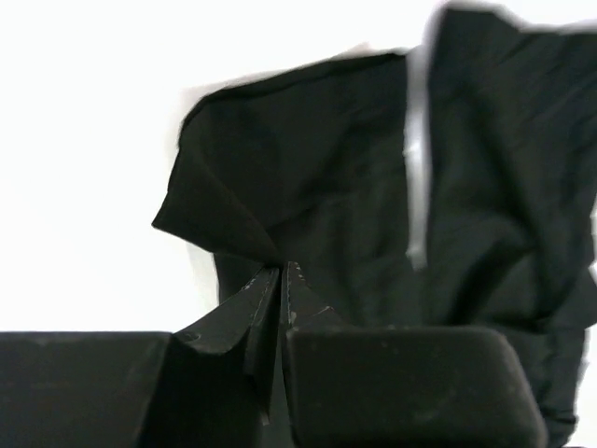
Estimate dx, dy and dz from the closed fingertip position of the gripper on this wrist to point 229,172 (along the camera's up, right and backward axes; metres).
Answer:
(0.051, -0.037, -0.071)

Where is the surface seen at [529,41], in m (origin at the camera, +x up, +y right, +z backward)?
(0.142, 0.173, -0.273)

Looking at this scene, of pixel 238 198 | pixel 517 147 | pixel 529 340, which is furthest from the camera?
pixel 529 340

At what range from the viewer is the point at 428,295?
11.95 inches

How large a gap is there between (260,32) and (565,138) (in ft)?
0.92

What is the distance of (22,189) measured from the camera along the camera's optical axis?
17.8 cm

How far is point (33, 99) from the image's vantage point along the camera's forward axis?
0.553 ft

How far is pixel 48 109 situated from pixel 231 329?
0.16 metres

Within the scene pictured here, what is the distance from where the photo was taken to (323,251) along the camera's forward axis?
26.0 cm

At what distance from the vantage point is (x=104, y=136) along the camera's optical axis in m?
0.18

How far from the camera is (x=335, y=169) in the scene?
0.25 metres

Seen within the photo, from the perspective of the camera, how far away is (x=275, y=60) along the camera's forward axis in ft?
0.67

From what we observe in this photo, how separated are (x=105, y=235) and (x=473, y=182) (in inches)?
10.47

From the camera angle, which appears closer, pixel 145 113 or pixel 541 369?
pixel 145 113

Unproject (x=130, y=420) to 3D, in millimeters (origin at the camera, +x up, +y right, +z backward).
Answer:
(-16, -14, -29)

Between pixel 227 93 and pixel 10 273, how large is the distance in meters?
0.15

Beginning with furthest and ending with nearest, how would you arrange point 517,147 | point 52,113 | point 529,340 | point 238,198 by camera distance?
point 529,340
point 517,147
point 238,198
point 52,113

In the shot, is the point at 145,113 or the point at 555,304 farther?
the point at 555,304

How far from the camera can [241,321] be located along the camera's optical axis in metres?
0.08

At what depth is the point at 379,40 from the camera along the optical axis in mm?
226

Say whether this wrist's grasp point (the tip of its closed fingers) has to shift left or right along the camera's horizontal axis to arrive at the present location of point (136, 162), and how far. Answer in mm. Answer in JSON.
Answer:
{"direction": "left", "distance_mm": 82}

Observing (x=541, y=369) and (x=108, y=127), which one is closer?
(x=108, y=127)

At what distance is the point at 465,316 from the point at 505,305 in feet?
0.14

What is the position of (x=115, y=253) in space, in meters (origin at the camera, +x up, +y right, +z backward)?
(-0.014, -0.105, -0.205)

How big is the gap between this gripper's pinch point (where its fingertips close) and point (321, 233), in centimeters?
11.1

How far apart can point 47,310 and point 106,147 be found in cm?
9.8

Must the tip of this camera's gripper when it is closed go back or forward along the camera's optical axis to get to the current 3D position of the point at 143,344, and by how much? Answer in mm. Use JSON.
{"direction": "back", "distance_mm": 116}
